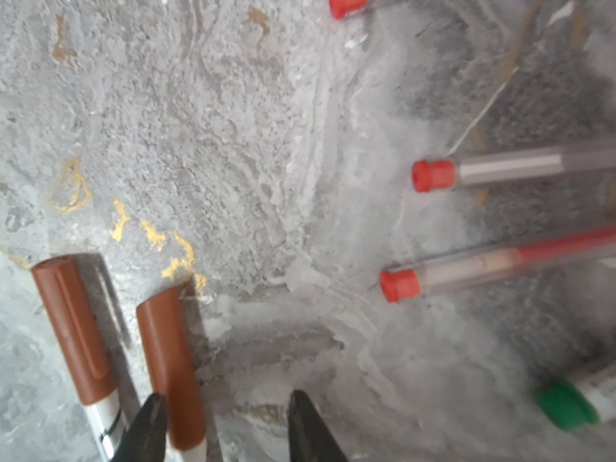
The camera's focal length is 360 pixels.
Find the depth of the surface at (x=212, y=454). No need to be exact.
11cm
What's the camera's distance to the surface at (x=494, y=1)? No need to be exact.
11cm
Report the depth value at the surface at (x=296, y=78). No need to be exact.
10cm
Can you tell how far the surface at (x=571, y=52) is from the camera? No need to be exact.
11cm
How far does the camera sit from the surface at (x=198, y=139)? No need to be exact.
10cm
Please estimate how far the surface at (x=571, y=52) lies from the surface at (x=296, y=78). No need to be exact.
7cm
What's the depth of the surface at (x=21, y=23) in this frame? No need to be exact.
9cm
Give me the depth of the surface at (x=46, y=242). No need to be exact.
10cm
